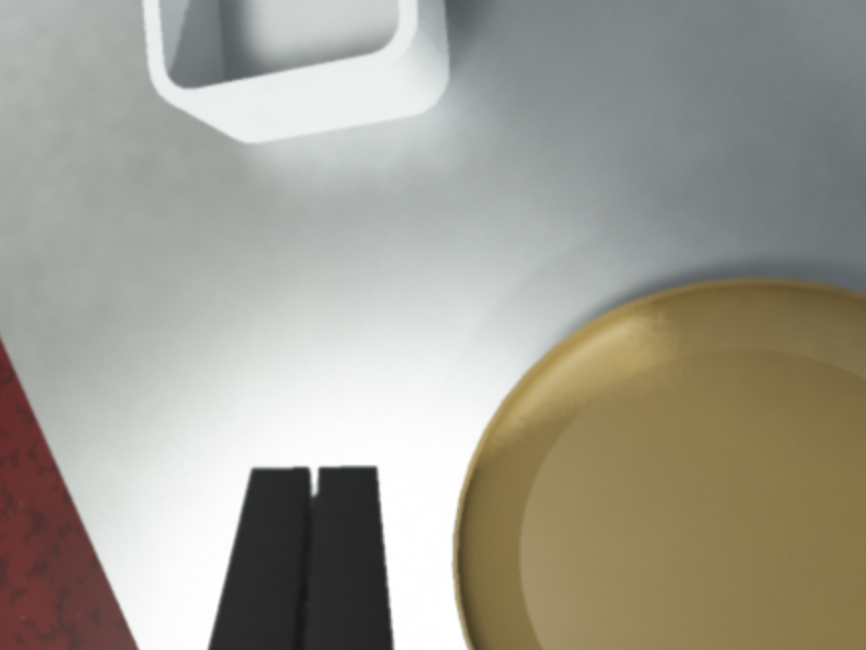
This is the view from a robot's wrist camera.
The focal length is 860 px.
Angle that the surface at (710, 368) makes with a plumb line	90 deg
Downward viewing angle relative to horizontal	78 deg
